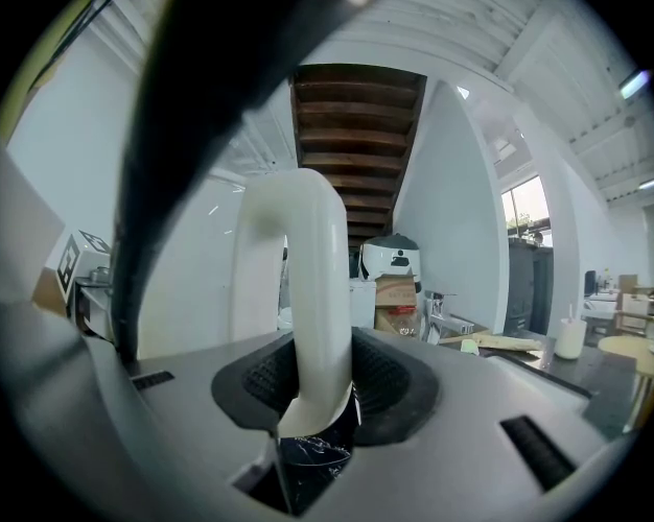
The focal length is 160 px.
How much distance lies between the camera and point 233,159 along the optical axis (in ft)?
6.975

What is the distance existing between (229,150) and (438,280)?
10.669ft

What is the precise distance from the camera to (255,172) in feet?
8.109

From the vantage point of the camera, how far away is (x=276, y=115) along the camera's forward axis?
1335mm

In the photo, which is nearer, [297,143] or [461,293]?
[461,293]

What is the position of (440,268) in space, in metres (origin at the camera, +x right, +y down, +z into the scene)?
(0.924, 0.069, 1.129)

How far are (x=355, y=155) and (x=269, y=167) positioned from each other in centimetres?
157.0

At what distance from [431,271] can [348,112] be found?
5.610ft

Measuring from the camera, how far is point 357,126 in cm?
135.5

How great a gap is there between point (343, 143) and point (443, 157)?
102.8 centimetres

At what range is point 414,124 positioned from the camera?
1.136m

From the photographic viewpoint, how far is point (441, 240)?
113.1 centimetres

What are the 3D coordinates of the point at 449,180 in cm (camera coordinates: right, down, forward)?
(97.3, -63.6, 97.6)

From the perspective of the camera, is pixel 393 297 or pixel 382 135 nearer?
pixel 393 297

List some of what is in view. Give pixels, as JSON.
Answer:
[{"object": "curved white handle", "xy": [316, 294]}]

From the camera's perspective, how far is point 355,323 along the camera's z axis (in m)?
1.019

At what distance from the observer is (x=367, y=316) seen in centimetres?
103.0
